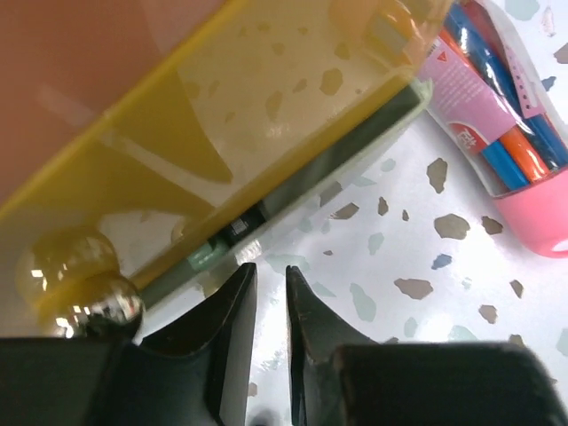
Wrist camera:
**Question:** What's the sideways correction so the jaws line up with the pen at x=490, y=67? Roughly is fine.
**Answer:** The left/right displacement of the pen at x=490, y=67 relative to the tool tip is 10 centimetres right.

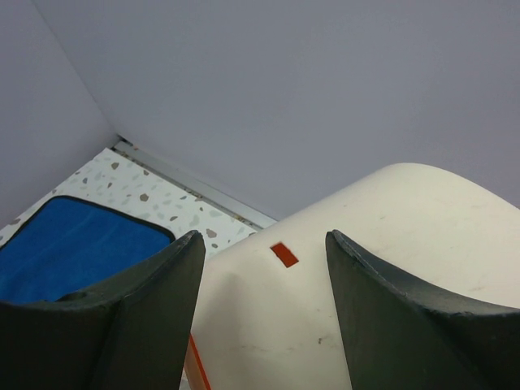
**Question:** What's the sideways correction so the jaws line up with the blue cloth at x=76, y=243? Roughly is fine.
**Answer:** The left/right displacement of the blue cloth at x=76, y=243 relative to the tool tip is 29 centimetres left.

